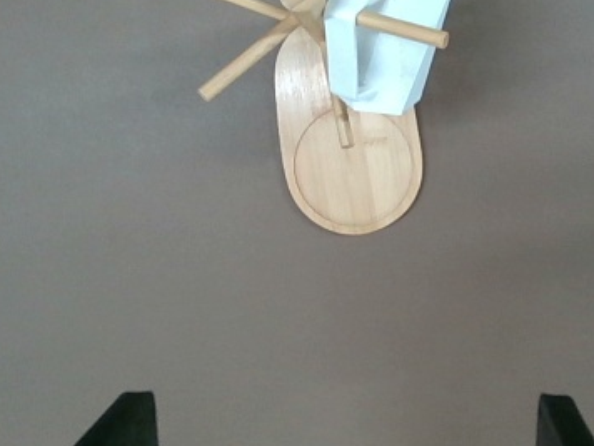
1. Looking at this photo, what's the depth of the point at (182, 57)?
65.9cm
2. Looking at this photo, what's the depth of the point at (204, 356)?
70.7cm
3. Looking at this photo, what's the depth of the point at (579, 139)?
61.6cm
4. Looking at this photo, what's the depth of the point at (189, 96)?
66.4cm
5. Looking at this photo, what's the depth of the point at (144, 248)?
69.6cm
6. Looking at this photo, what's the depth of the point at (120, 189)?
68.9cm
